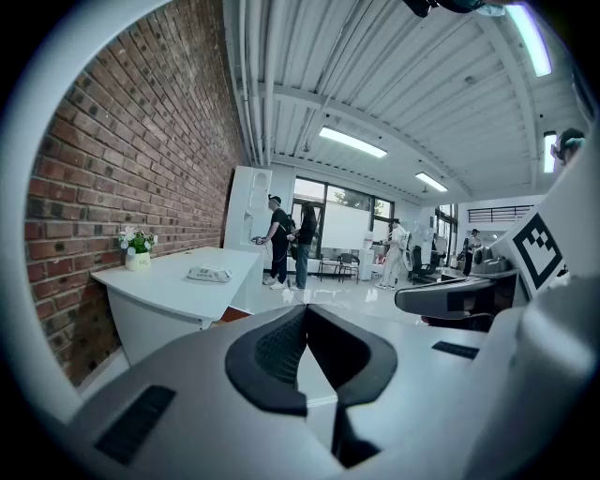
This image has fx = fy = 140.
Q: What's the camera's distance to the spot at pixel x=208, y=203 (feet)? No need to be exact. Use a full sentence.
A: The distance between the lens and the spot at pixel x=208, y=203 is 4ft.
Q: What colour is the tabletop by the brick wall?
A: White
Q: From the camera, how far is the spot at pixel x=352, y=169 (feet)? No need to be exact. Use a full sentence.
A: The z-distance from the camera to the spot at pixel x=352, y=169 is 11ft.
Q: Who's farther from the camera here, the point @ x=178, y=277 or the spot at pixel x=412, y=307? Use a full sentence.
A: Between the point @ x=178, y=277 and the spot at pixel x=412, y=307, the more distant from the lens is the point @ x=178, y=277.
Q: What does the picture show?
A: A fisheye view over a gripper shows a bright indoor workspace with a brick wall, a white table and several people.
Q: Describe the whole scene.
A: A gripper with dark, padded jaws fills the foreground of a wide fisheye view. Beyond it are a white table beside a brick wall, with a potted plant and a small packet on top, and a black-and-white marker panel on the right. Several people stand in the room behind, under a ribbed ceiling with bright strip lights.
